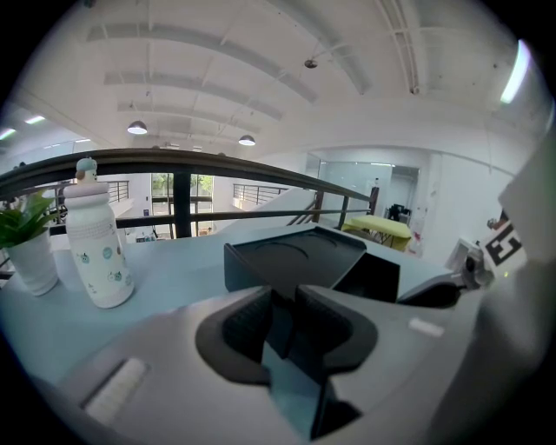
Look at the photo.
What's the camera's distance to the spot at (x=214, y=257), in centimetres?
30.4 centimetres or so.
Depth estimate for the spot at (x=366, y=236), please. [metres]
The camera is 1.063 metres from the spot at (x=366, y=236).
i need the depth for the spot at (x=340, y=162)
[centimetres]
About 455.6 centimetres from the camera.
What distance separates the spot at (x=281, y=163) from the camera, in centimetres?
It's roughly 433.3 centimetres from the lens.
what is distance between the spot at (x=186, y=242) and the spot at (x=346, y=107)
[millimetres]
4038 millimetres
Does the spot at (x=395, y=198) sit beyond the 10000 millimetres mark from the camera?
nope
